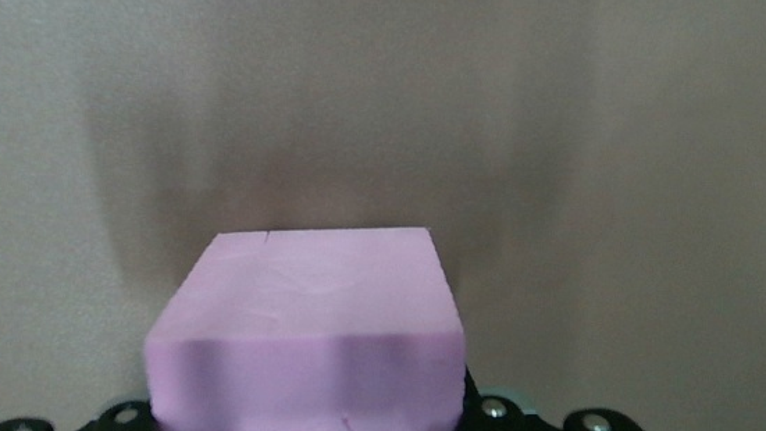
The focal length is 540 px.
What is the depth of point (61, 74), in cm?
14.3
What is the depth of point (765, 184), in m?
0.198
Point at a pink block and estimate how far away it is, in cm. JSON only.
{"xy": [306, 351], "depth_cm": 10.4}
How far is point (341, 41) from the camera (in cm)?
15.6
